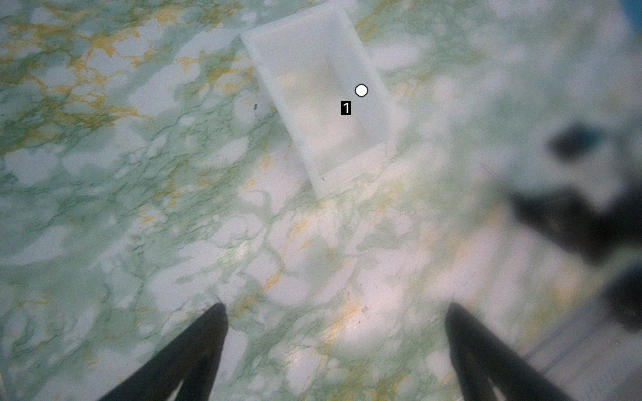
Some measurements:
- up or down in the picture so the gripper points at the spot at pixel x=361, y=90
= up
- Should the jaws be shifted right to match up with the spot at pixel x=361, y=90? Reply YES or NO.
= YES
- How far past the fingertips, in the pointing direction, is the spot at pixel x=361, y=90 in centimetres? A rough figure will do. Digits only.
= 24
